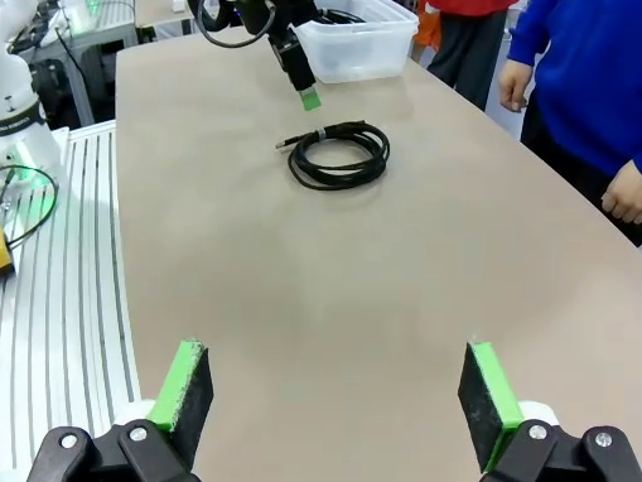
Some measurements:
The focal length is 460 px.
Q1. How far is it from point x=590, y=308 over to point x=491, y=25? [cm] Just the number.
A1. 165.6

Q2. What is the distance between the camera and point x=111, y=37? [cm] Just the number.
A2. 171.3

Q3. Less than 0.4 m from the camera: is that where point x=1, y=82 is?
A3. no

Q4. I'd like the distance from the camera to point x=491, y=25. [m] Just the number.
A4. 1.693

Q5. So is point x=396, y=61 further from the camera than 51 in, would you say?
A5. no

